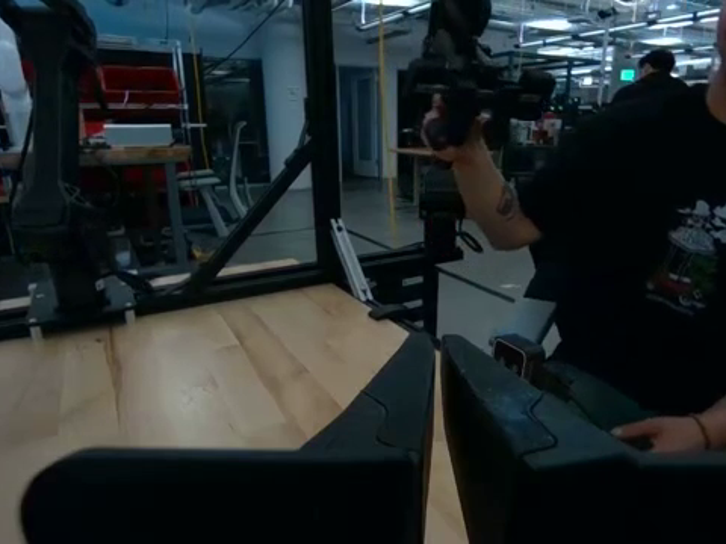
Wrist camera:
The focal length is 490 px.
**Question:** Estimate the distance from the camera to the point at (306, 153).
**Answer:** 74.2 centimeters

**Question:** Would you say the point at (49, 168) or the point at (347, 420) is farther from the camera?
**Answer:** the point at (49, 168)

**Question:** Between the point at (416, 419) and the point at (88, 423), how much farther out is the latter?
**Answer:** 39.0 centimeters

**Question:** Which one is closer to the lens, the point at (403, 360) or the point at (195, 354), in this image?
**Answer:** the point at (403, 360)

